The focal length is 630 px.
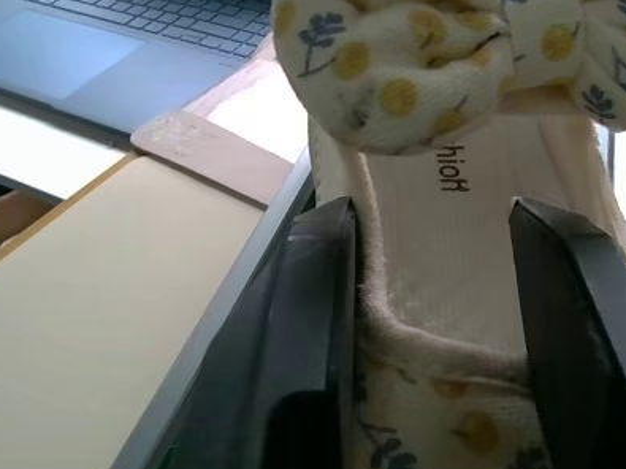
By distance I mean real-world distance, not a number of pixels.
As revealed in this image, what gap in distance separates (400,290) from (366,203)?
17 millimetres

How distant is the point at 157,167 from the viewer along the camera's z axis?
265 millimetres

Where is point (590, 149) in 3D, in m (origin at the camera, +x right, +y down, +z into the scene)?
(0.057, -0.017, 0.122)

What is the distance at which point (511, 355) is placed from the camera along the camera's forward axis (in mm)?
89

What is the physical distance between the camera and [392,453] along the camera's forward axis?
0.09 m

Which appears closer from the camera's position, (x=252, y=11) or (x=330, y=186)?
(x=330, y=186)

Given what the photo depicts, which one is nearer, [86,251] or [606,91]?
[606,91]

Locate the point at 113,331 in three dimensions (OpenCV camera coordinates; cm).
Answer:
(-6.0, 2.9, 20.1)

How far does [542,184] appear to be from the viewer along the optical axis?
0.12 m

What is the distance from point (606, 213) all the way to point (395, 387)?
52 millimetres

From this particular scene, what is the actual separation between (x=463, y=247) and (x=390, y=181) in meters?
0.02

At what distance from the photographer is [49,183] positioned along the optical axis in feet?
1.22

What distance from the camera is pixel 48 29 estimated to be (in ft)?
1.60

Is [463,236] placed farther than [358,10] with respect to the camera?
Yes

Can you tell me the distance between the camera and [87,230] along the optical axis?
0.773 feet

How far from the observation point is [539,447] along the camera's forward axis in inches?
3.25

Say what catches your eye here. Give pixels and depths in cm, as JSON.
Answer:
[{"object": "cream fabric shoe", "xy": [504, 30], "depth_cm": 8.2}]
